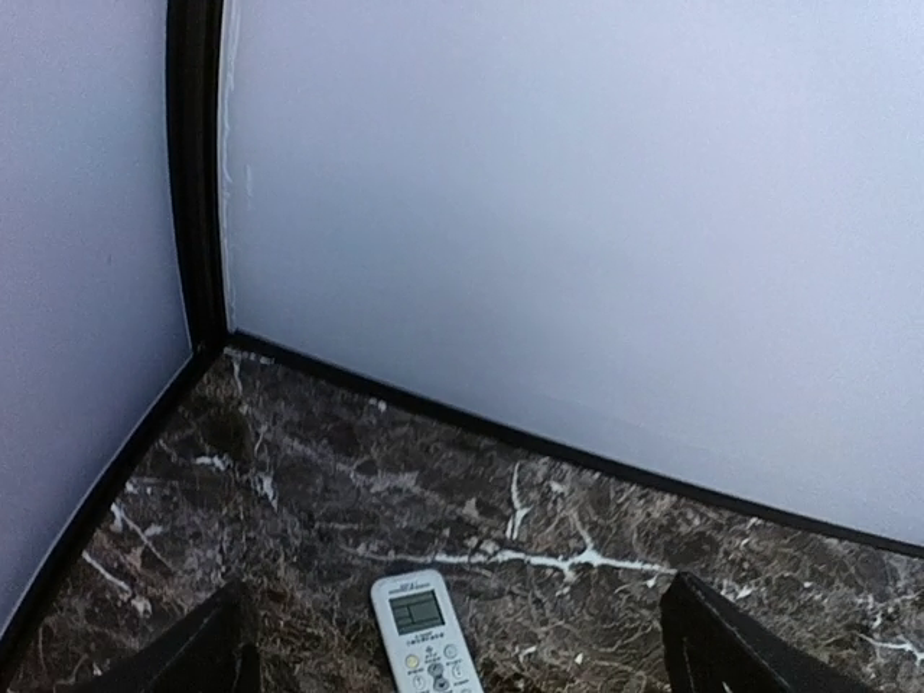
<question>up or down, tool frame, gripper line to the remote at (x=415, y=614), how far</question>
<answer>down 18.1 centimetres</answer>
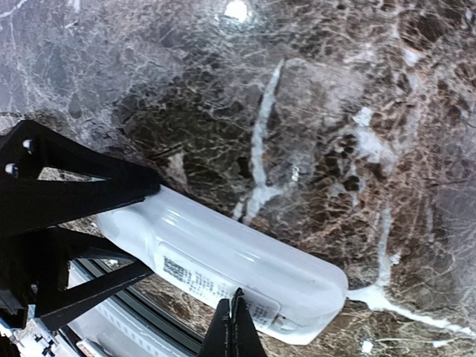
<question>up or down, tool frame, gripper line to the printed label at (x=205, y=284), how far</question>
<answer>up 0.6 centimetres</answer>
